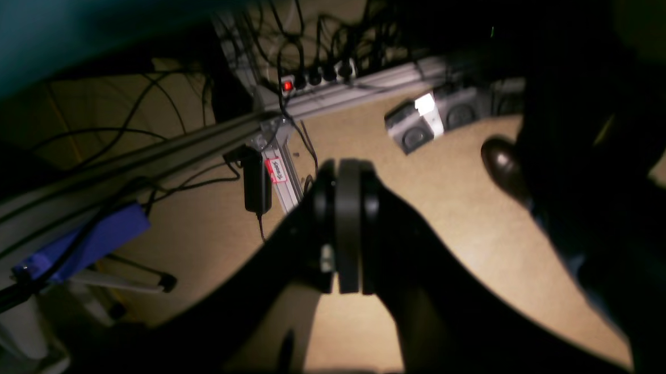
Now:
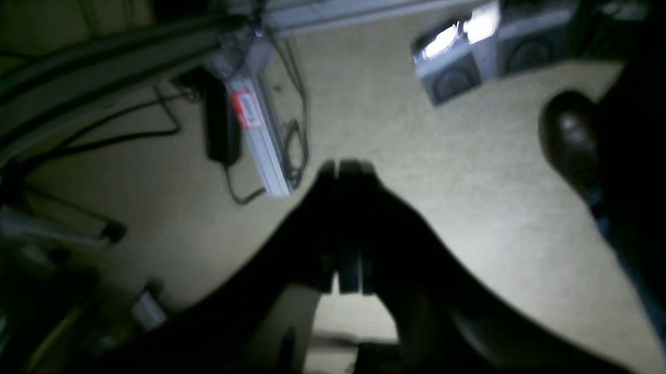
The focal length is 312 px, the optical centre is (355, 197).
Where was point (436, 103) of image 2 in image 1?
[407, 153]
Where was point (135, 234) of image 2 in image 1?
[184, 284]
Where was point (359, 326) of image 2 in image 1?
[377, 357]
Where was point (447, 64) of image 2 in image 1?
[408, 126]
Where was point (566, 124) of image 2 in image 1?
[497, 156]
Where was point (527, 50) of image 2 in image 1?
[457, 113]
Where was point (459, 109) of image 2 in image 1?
[424, 155]
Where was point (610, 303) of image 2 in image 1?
[589, 307]
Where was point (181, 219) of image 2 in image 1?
[222, 266]
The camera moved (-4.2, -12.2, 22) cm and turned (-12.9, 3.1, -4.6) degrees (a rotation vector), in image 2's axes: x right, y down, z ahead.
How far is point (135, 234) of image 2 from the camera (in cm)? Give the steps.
Same point in image 1: (184, 284)
Lens distortion: small
With the camera's turn undone = (184, 284) rotated by (12.9, -3.1, 4.6) degrees = (164, 199)
Disparity in y = 199 - 234 = -35 px
Pixels from centre = 199 - 197 = 2 px
Depth = (focal length * move down - pixels from centre * move ahead) / disparity = (312 * (-12.2) - 2 * 22) / (-35) = (-3806.4 - 44) / (-35) = -3850.4 / (-35) = 110.0 cm
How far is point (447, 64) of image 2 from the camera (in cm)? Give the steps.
Same point in image 1: (408, 126)
Lens distortion: small
With the camera's turn undone = (408, 126) rotated by (12.9, -3.1, 4.6) degrees = (403, 52)
Disparity in x = 403 - 447 = -44 px
Pixels from centre = 403 - 355 = 48 px
Depth = (focal length * move right - pixels from centre * move ahead) / disparity = (312 * (-4.2) - 48 * 22) / (-44) = (-1310.4 - 1056) / (-44) = -2366.4 / (-44) = 53.8 cm
